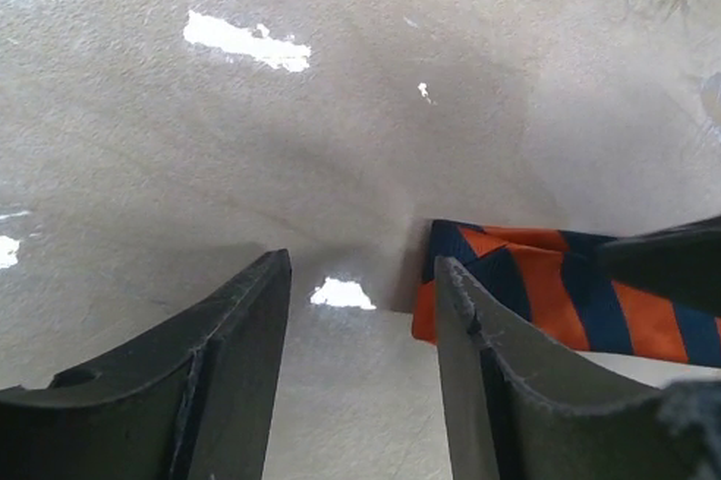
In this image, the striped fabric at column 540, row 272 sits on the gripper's right.
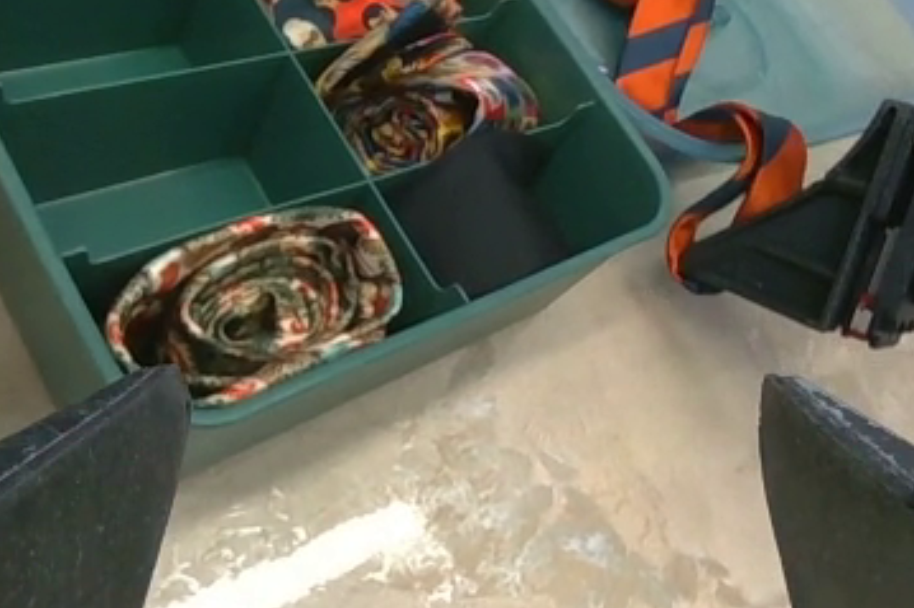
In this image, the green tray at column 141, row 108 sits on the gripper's left.
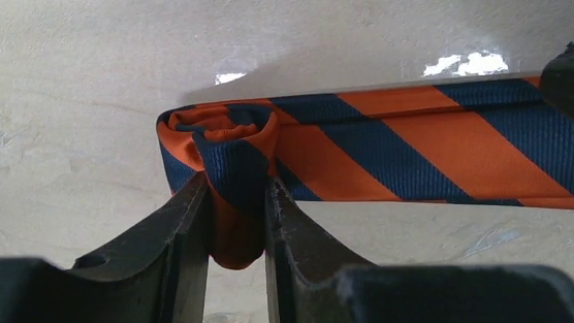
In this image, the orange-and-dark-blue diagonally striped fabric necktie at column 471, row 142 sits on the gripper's right.
